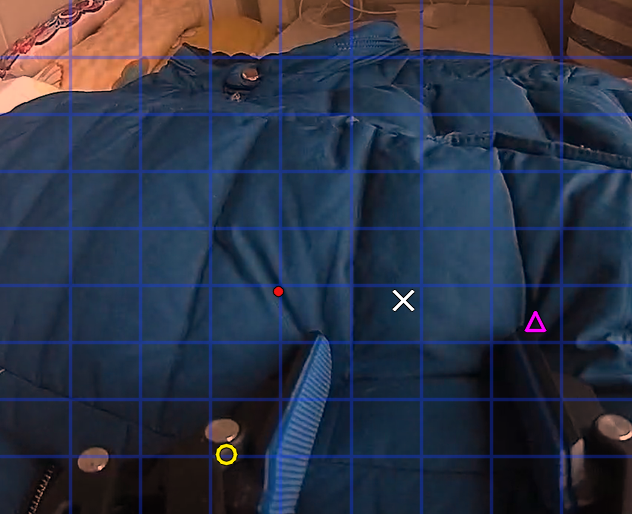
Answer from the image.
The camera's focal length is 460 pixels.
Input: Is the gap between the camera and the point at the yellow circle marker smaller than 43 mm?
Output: no
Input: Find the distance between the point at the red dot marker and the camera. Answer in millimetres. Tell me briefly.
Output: Its depth is about 123 mm.
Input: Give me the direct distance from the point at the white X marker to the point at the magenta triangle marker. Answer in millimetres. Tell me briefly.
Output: approx 34 mm
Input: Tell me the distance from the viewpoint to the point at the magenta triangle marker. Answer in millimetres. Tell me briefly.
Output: The depth is 104 mm.
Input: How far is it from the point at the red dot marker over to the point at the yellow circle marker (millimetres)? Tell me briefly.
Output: Around 54 mm.
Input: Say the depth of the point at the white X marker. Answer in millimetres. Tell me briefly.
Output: Approximately 113 mm.
